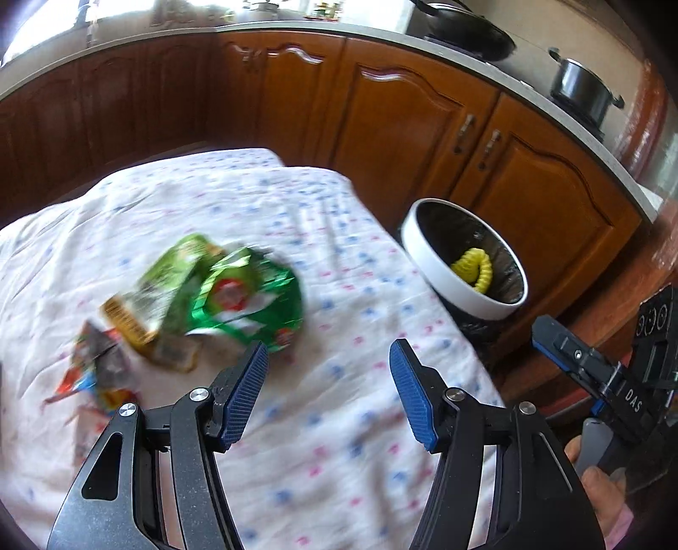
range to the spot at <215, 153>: 0.472 metres.
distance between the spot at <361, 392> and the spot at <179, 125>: 1.527 metres.
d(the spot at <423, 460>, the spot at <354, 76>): 0.813 metres.
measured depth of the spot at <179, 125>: 1.080 metres.
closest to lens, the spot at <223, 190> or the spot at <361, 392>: The spot at <361, 392>.
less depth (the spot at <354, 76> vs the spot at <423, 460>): The spot at <423, 460>.
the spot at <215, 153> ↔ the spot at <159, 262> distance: 0.392 metres.
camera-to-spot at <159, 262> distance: 0.185 metres.
